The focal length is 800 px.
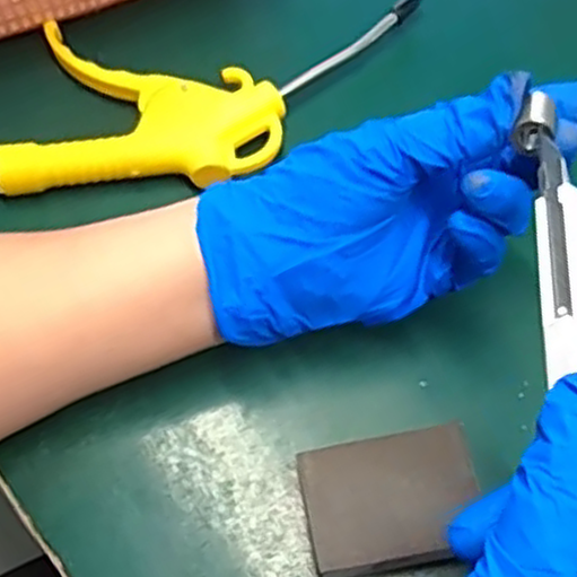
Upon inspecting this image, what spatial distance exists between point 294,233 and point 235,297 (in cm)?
3.3

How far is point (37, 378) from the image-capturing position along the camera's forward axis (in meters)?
0.320

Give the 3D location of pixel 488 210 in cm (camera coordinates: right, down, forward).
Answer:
(7.2, -2.8, 28.9)

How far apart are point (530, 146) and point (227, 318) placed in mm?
130

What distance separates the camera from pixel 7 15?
43.6 cm

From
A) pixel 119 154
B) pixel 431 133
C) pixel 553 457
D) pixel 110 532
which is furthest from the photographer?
pixel 119 154

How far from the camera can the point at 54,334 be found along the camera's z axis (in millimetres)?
315

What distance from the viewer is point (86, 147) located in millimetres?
402

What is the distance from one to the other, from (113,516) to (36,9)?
262 millimetres

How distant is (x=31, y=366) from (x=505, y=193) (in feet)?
0.622

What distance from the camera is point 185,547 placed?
31.7 cm

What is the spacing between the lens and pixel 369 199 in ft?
0.981

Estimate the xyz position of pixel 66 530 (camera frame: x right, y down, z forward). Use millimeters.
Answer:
(-91, 99, 326)

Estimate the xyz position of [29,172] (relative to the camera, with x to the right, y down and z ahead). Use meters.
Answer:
(-0.120, -0.052, 0.399)

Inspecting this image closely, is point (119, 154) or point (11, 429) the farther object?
point (119, 154)

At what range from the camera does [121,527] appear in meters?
0.324

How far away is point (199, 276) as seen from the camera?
1.036 feet

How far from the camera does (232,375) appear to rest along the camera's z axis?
353 millimetres

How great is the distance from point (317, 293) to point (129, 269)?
0.237 feet

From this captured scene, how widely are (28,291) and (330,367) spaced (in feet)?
0.422

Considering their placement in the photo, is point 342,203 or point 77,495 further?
point 77,495

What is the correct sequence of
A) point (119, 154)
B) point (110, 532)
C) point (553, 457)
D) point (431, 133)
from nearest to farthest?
1. point (553, 457)
2. point (431, 133)
3. point (110, 532)
4. point (119, 154)

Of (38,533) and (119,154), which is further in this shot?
(119,154)
